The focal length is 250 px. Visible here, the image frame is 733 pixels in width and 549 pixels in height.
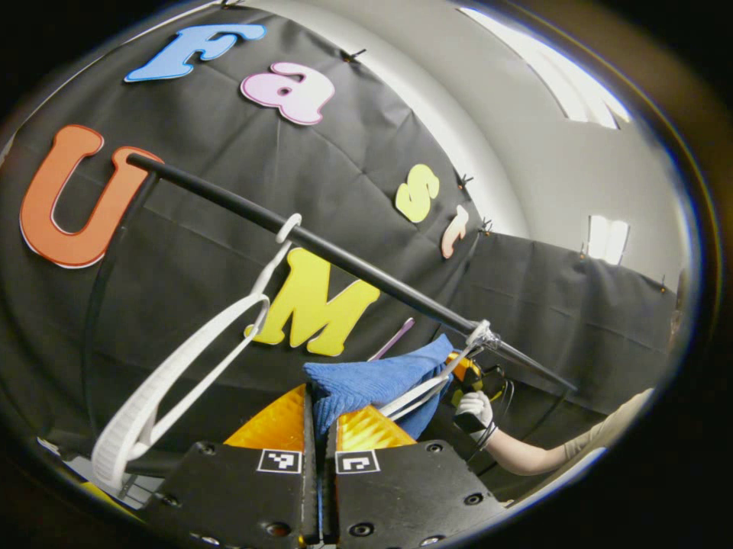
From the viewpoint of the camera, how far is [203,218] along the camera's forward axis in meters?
0.36

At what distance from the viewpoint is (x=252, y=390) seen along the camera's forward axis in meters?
0.54

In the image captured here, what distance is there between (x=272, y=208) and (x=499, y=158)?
81.72 inches

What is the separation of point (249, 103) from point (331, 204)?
0.33 meters

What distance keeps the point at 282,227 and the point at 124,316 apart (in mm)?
419

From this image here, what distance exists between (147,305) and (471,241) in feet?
4.01

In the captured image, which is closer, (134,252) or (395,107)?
(134,252)

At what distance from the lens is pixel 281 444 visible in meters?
0.07

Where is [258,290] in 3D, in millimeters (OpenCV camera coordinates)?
(-89, 15, 189)

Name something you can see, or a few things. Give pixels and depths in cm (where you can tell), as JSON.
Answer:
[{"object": "white hanger", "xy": [427, 393]}, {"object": "black rail", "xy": [324, 248], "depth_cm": 19.7}, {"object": "blue garment", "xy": [369, 385]}]

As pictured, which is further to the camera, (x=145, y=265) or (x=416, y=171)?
(x=416, y=171)

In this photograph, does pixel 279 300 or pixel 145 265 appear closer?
pixel 145 265

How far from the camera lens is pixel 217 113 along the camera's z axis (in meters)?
0.30

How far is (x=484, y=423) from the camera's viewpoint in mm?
499

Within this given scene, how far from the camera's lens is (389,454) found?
0.204 ft

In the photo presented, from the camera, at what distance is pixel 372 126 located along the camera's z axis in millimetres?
569

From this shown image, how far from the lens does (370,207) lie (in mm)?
641

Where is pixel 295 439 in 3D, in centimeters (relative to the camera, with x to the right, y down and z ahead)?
(-2.4, 7.4, 7.3)
